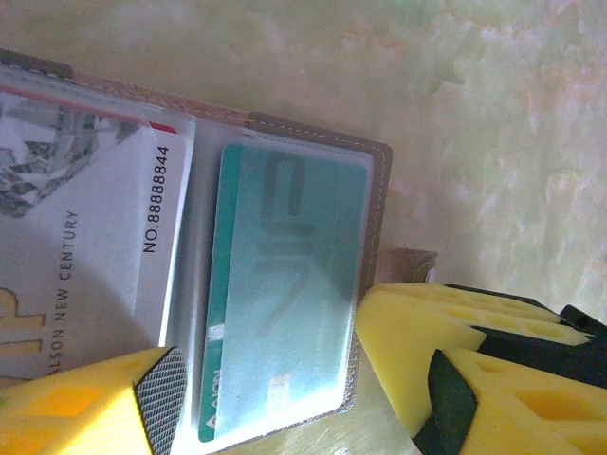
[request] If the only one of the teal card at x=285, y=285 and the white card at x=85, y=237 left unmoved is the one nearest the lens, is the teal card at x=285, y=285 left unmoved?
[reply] no
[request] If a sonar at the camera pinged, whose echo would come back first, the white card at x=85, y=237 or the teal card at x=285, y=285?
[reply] the white card
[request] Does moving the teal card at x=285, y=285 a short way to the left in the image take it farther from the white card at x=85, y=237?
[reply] no
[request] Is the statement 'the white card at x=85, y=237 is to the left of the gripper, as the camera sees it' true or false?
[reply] true
